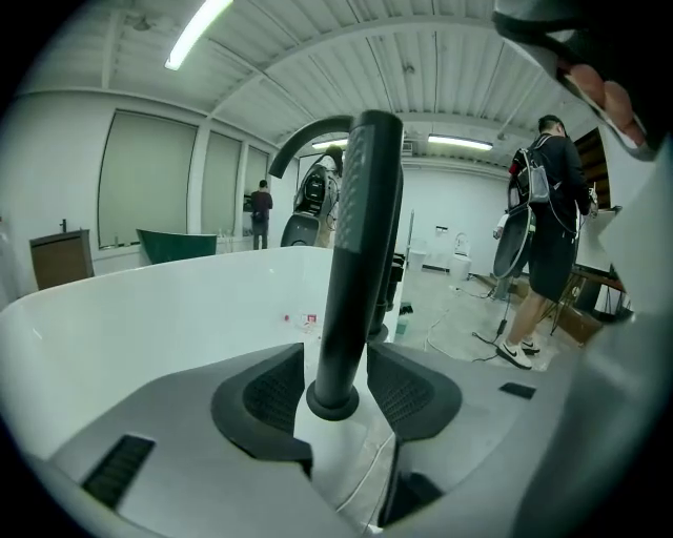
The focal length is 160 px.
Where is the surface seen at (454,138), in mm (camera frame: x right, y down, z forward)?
(2694, -2933, 2497)

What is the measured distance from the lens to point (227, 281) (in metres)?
0.715

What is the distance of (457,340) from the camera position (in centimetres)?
146.1

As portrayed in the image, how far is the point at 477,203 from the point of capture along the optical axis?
3.773 meters

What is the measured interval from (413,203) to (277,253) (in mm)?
4921

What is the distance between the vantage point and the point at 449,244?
14.387 ft

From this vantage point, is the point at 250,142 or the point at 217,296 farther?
the point at 250,142

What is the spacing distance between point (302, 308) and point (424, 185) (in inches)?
204.75

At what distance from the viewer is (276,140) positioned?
3856 mm

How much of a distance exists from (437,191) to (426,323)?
4331 mm

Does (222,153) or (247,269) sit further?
(222,153)

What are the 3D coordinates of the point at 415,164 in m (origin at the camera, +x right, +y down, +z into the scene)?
(2.499, -3.220, 4.159)

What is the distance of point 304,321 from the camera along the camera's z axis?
3.390ft

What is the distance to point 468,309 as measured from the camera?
218.4 centimetres

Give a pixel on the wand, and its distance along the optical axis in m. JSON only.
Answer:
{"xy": [358, 252], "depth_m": 0.099}

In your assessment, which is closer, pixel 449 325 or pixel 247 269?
pixel 247 269

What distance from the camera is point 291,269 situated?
1.070 metres

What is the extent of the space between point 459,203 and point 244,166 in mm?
6335
